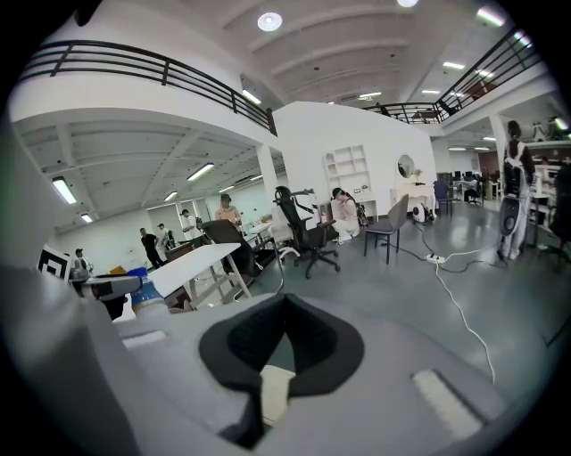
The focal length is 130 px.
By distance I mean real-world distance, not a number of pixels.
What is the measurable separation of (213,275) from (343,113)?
4.297m

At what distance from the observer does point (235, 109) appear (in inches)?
86.62

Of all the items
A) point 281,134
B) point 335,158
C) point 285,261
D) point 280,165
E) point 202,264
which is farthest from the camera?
point 280,165

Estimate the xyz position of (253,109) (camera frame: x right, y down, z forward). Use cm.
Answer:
(-84.7, -309.5, 286.4)

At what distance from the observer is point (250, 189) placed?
6.303 m

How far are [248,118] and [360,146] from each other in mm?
2824

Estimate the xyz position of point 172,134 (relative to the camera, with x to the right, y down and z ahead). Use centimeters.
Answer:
(-195.6, -158.9, 164.4)

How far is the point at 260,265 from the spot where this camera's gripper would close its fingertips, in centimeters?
123.7

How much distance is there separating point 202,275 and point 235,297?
2.152 m

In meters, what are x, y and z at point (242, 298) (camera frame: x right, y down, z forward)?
(-0.535, 0.888, 1.498)

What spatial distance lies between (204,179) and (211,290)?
4.926 meters

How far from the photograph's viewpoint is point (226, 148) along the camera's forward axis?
2989 millimetres

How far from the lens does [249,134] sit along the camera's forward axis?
2.403 m

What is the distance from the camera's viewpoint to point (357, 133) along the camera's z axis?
8.893 feet

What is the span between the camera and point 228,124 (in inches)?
75.40

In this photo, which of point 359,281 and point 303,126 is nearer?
point 359,281

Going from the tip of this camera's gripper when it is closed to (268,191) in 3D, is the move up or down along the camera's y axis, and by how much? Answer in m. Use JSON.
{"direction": "up", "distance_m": 0.894}

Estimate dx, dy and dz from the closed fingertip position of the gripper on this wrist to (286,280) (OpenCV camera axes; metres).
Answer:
(0.020, 0.658, 1.609)

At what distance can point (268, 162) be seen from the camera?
2.984m

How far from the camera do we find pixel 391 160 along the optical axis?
2615mm

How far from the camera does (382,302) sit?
967mm

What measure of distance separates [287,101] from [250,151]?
3.958 metres

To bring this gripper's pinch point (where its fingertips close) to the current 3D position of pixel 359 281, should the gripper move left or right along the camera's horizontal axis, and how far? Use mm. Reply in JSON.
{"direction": "right", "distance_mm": 820}

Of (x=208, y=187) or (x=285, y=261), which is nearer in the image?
(x=285, y=261)

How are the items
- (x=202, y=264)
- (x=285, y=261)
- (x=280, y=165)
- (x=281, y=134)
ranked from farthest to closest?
(x=280, y=165) → (x=281, y=134) → (x=285, y=261) → (x=202, y=264)

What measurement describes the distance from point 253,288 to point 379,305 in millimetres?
1468

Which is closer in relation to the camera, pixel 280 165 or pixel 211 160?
pixel 211 160
